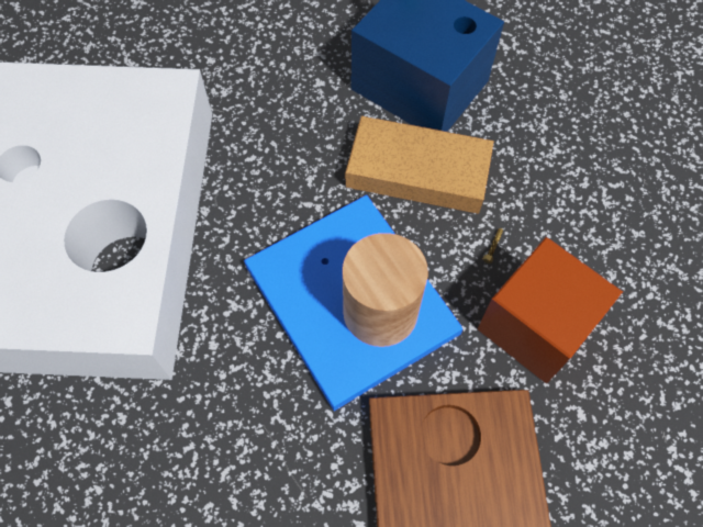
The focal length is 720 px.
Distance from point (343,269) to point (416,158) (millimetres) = 108 mm
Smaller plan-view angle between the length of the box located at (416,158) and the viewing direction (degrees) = 78 deg
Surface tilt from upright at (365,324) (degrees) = 0 deg
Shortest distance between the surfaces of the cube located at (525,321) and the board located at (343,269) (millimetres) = 9 mm
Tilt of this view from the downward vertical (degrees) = 25 deg
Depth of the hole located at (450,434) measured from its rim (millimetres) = 6 mm
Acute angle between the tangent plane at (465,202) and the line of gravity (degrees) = 0 deg
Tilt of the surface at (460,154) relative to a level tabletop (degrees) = 0 deg
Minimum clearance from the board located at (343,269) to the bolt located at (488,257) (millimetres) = 35 mm
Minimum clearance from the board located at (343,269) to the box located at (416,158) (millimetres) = 7 mm
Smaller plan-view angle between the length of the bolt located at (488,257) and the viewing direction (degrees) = 25 deg
